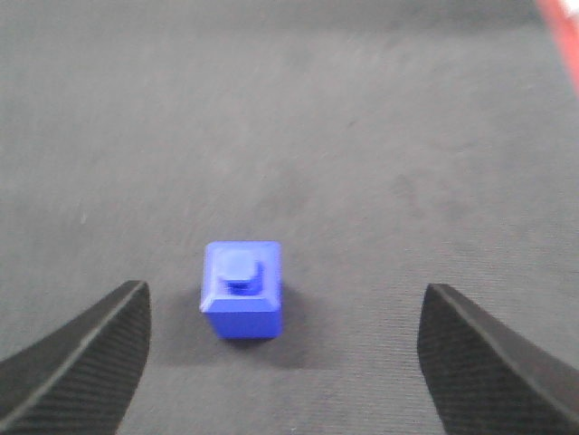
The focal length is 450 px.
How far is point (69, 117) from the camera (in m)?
0.44
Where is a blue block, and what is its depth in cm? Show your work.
Pixel: (242, 271)
Opposite edges: (202, 290), (280, 290)
Span in the image = 280 - 202 = 78 px
True span: about 4.8 cm
Distance from the camera = focal length * true span / span in the image = 450 * 4.8 / 78 = 27.7 cm
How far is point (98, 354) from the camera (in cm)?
9.1
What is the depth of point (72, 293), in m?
0.35
